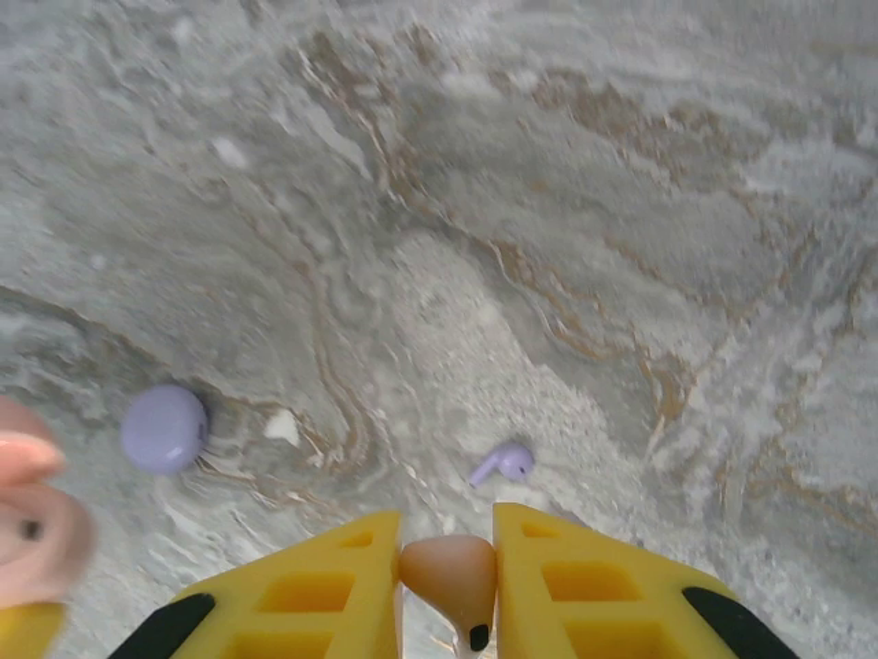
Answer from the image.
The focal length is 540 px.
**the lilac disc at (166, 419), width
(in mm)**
47mm.

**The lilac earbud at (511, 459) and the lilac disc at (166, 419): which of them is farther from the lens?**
The lilac disc.

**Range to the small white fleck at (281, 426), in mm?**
294mm.

